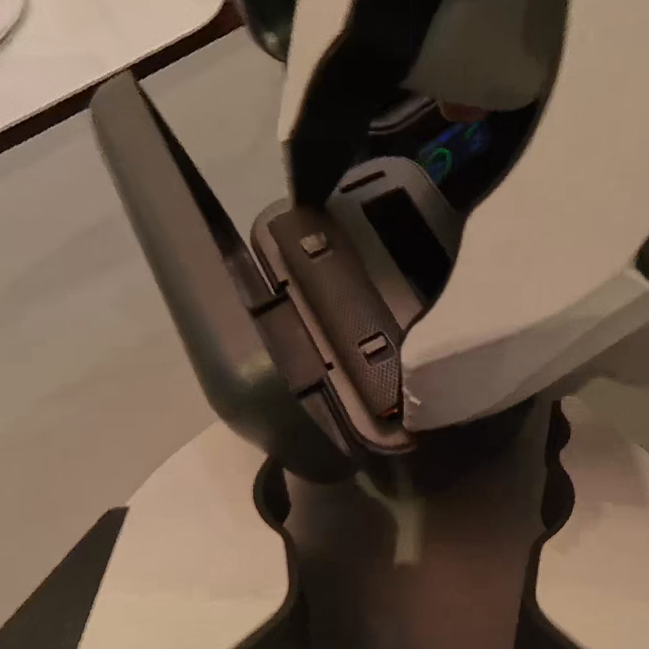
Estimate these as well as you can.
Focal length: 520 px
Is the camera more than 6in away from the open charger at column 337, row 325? no
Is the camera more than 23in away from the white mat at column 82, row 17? no
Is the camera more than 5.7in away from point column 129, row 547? no
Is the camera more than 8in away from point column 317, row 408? no
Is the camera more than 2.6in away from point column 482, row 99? yes
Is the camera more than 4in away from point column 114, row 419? yes
